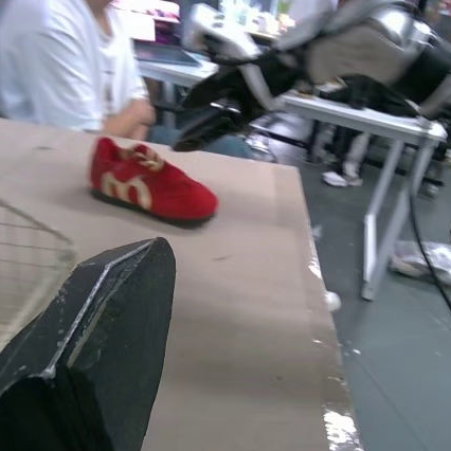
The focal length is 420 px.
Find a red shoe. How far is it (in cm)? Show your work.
Pixel: (131, 178)
Opposite edges: (92, 162), (217, 204)
Span in pixels = sqrt((217 - 92)**2 + (204 - 162)**2) = 132 px
Real span ~ 14.9 cm
Depth = focal length * real span / span in pixels = 420 * 14.9 / 132 = 47.4 cm
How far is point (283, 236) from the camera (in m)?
0.497
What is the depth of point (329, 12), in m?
0.357
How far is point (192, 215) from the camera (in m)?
0.474
